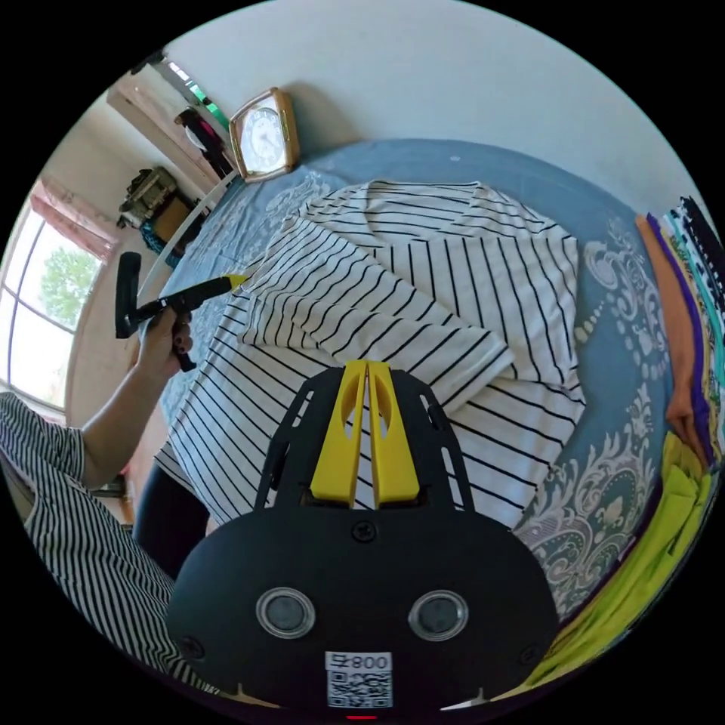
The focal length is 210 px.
Depth of the surface at column 272, row 320 minus depth of the surface at column 487, row 508 in m? No need to be exact.
Answer:
My estimate is 0.21 meters.
Does the gap between the lens and the surface at column 285, row 377 exceed 0.2 meters?
Answer:
Yes
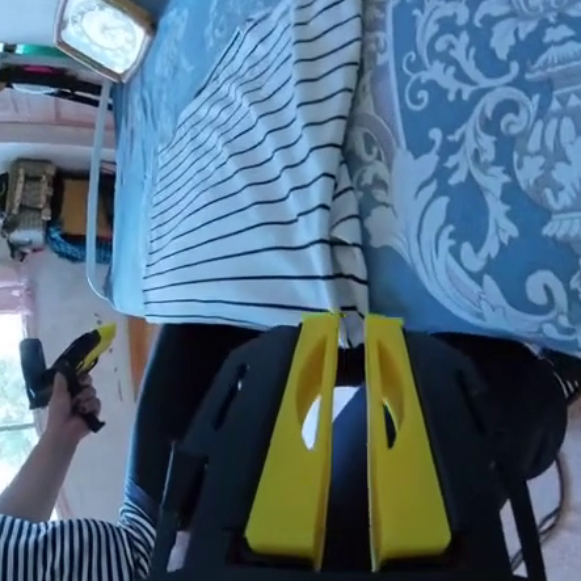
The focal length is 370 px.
Depth of the surface at column 200, row 143 minus depth of the surface at column 360, row 167 in m? No need to be exact.
Answer:
My estimate is 0.40 meters.
Does the gap between the lens and the surface at column 396, row 99 exceed 0.1 meters?
Answer:
Yes
